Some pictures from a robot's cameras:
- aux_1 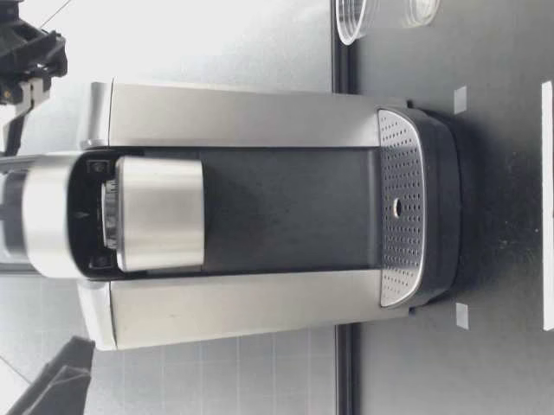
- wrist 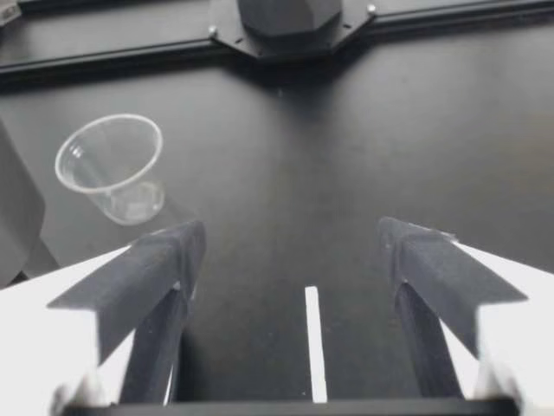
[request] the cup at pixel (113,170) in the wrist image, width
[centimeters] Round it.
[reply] 8
